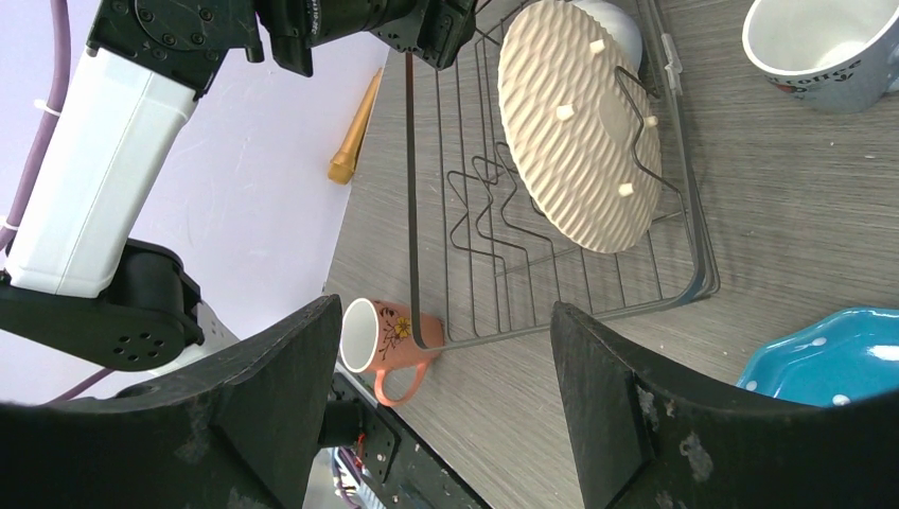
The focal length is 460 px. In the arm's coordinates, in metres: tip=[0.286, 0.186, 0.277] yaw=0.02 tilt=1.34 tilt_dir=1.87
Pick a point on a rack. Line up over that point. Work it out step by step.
Rack: pixel (526, 269)
Spot straight below the gripper: (738, 363)
Offset right in the image ≈ -0.179 m
Offset up in the image ≈ 0.108 m
Image right, in the arm's axes = (cos(yaw), sin(yaw)) = (cos(0.02), sin(0.02)) = (1.000, 0.020)
Image up, in the arm's axes = (-sin(yaw), cos(yaw)) = (-0.020, 1.000)
Move = offset right × image right + offset up × image up = -0.179 × (1.000, 0.020) + 0.108 × (-0.020, 1.000) = (-0.181, 0.104) m
Goal = tip + move = (0.286, 0.186) + (-0.181, 0.104) = (0.105, 0.290) m
Distance to move = √((-0.181)² + 0.104²) = 0.209 m
Lined up already (within 0.02 m)? 0.209 ≥ 0.02, so no
